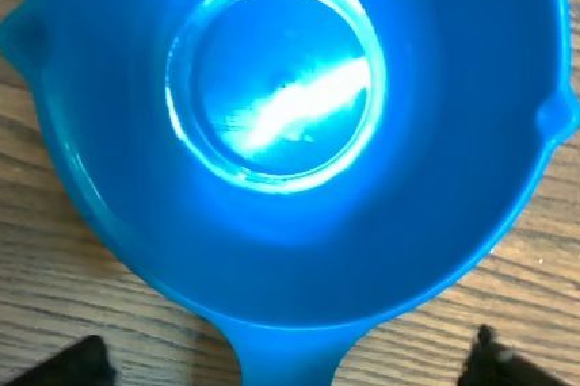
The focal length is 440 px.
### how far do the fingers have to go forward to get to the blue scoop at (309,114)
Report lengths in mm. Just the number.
39

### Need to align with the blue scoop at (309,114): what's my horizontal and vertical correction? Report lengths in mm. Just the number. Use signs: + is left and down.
(-4, -44)

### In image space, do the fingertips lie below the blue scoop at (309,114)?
yes

